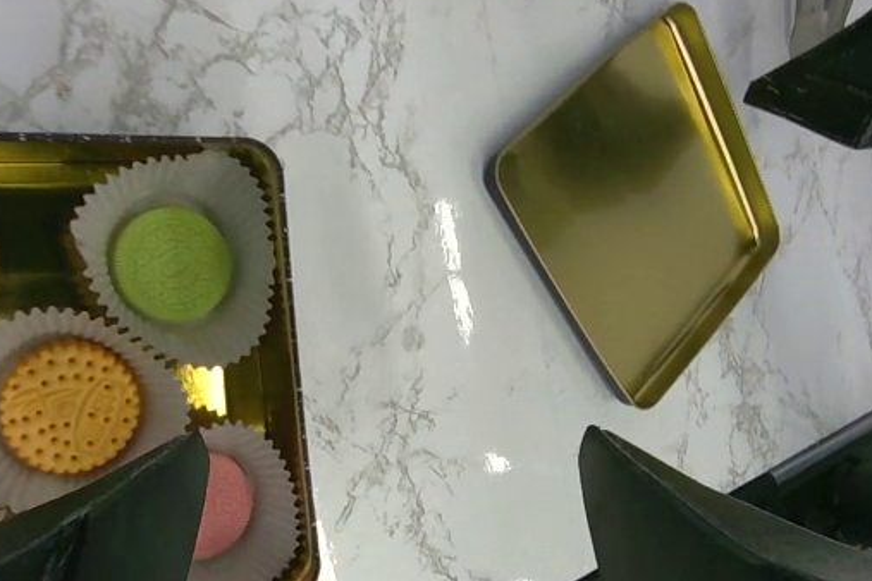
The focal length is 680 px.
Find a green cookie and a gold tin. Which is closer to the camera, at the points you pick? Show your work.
Green cookie: pixel (171, 258), depth ≈ 25.8 cm
Gold tin: pixel (633, 198), depth ≈ 39.1 cm
Compare the depths: 25.8 < 39.1
Closer to the camera: green cookie
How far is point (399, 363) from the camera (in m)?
0.326
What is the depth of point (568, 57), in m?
0.360
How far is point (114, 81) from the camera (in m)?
0.256
